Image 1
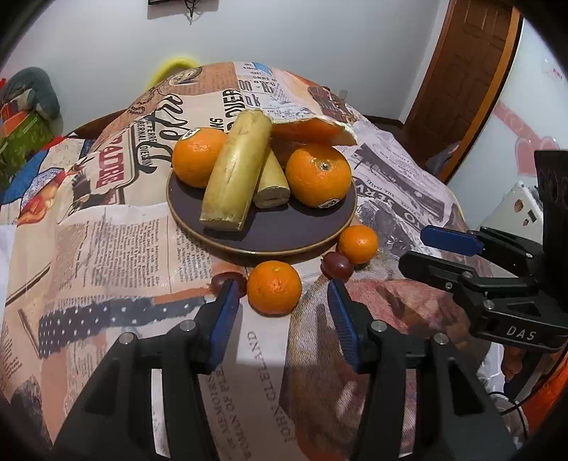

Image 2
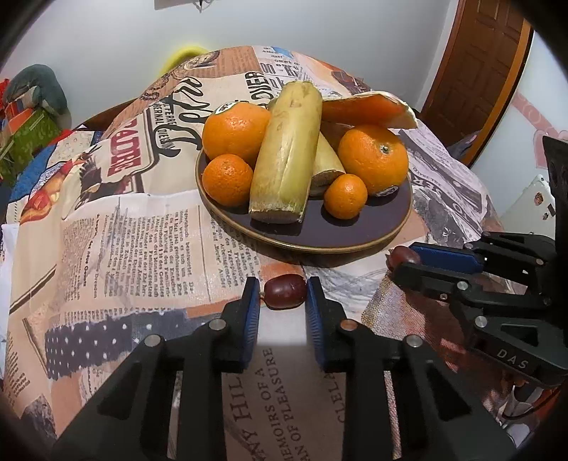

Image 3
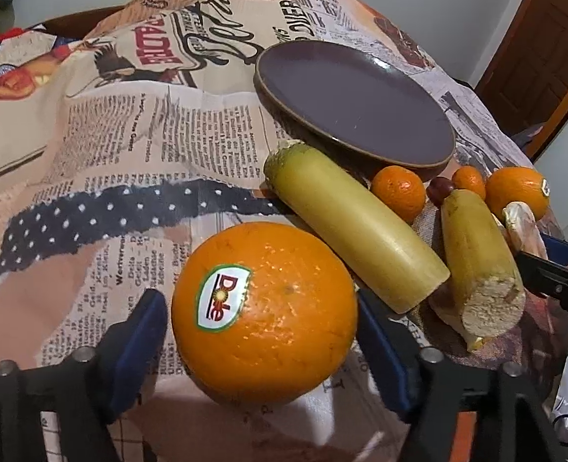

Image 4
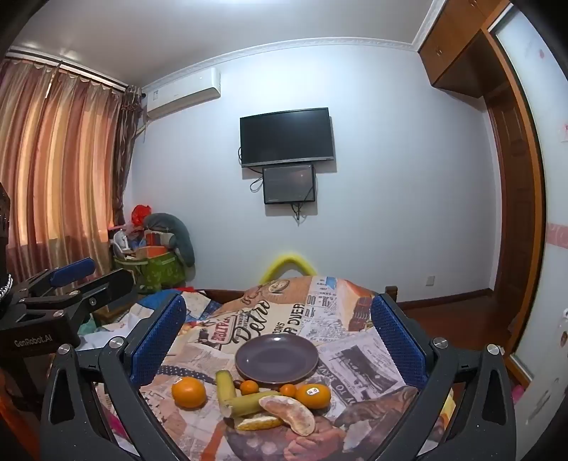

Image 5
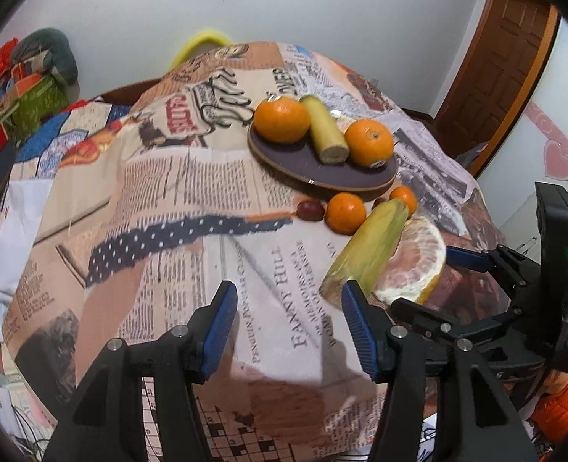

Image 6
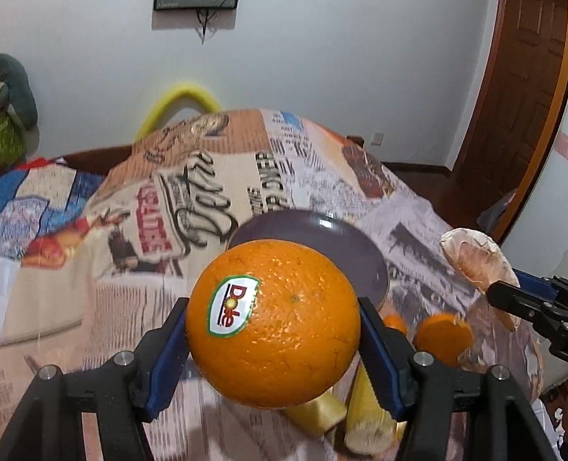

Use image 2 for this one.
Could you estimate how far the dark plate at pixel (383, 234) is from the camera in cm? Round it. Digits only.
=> 14
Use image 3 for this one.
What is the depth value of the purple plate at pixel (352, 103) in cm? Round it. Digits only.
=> 26
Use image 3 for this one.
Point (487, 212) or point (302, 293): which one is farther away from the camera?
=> point (487, 212)
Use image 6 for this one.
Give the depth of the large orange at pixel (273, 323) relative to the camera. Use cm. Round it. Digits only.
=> 8
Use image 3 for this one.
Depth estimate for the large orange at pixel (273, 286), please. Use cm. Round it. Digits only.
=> 9
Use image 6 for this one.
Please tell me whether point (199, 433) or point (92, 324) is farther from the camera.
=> point (92, 324)
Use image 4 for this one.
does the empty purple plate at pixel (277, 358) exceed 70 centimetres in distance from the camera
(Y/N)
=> N
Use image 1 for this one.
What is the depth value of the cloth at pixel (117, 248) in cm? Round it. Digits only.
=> 15
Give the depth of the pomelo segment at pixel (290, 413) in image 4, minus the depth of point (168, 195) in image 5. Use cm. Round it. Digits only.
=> 8
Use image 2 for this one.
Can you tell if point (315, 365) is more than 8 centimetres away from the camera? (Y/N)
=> Y
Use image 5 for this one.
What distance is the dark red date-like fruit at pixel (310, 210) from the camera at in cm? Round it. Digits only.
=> 21
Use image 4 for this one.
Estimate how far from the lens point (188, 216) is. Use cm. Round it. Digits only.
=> 190
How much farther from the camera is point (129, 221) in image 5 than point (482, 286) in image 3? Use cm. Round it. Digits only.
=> 7
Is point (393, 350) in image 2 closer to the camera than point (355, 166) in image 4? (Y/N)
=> Y
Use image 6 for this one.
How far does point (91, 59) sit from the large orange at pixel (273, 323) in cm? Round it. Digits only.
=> 157
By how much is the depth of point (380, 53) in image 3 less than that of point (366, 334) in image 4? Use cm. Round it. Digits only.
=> 17
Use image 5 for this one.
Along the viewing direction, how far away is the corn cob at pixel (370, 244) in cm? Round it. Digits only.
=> 17
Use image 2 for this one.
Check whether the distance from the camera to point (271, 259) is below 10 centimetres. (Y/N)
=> N
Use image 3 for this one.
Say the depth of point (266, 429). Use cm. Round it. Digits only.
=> 10
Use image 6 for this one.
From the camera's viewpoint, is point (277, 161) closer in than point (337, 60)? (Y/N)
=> Y
